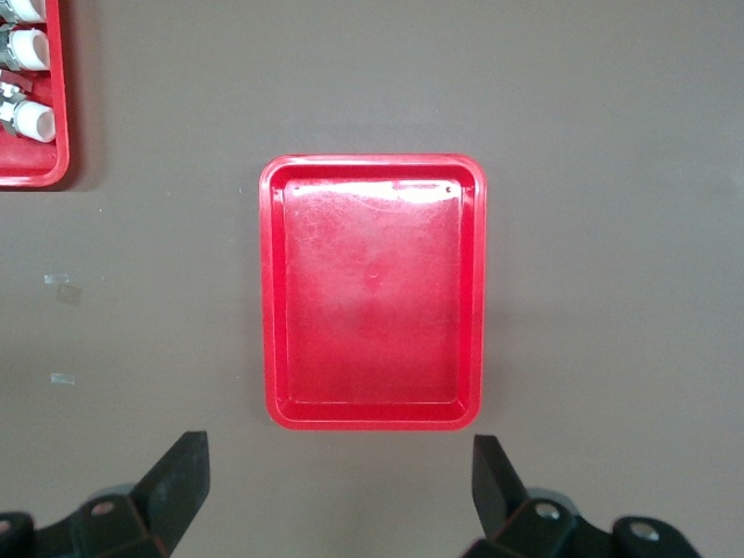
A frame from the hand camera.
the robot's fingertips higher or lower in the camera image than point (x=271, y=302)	lower
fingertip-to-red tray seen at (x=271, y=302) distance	15.4 inches
